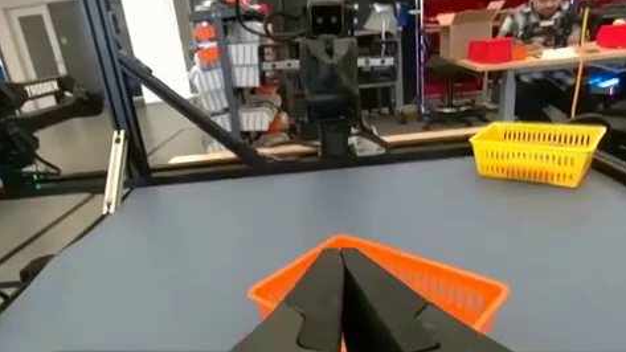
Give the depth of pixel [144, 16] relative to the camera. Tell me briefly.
In camera coordinates, pixel [144, 16] has a depth of 160.2 inches.
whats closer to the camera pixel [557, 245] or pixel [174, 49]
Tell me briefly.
Of pixel [557, 245] and pixel [174, 49], the camera is closer to pixel [557, 245].
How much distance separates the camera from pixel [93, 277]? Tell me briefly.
Looking through the camera, pixel [93, 277] is about 18.0 inches away.
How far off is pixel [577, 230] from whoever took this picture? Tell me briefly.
Pixel [577, 230] is at a depth of 17.7 inches.
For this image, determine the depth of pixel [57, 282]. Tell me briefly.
Measured from the camera, pixel [57, 282] is 17.8 inches away.
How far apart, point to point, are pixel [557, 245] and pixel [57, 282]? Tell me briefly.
A straight line from pixel [557, 245] to pixel [57, 282] would be 20.6 inches long.
